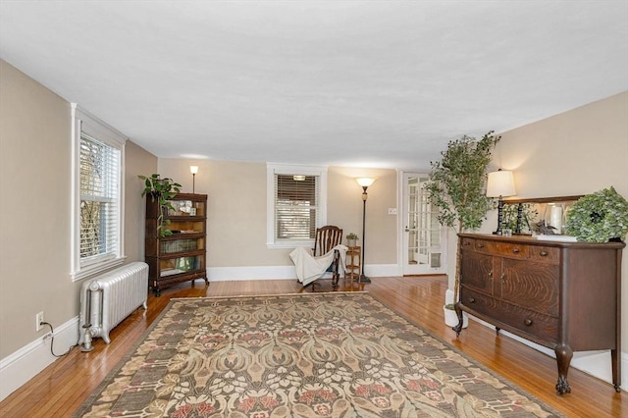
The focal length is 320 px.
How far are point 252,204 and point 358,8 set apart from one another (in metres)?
4.62

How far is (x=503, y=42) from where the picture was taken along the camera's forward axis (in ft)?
5.70

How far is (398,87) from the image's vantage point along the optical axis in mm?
2381

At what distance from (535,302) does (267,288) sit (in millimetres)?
3640

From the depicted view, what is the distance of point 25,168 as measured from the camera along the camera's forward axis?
2268 mm

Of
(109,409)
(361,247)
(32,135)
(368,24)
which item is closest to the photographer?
(368,24)

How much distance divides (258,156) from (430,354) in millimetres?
3764

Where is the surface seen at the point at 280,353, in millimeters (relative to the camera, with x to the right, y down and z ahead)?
(-290, 1239, 2723)

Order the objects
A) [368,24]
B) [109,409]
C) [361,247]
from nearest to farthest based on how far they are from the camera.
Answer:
[368,24], [109,409], [361,247]

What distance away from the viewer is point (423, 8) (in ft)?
4.76

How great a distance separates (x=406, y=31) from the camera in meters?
1.64

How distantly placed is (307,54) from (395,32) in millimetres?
514

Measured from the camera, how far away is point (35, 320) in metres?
2.38

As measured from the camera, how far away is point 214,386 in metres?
2.21

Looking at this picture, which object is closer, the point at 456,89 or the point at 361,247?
the point at 456,89

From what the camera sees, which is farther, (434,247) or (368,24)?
(434,247)

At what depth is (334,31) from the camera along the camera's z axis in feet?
5.37

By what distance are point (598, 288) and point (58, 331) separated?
165 inches

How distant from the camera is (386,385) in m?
2.25

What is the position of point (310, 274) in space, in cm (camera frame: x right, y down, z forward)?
(-5, 104, 507)

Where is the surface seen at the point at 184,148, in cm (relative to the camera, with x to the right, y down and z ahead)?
(-189, -88, 466)

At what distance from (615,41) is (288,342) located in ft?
10.2
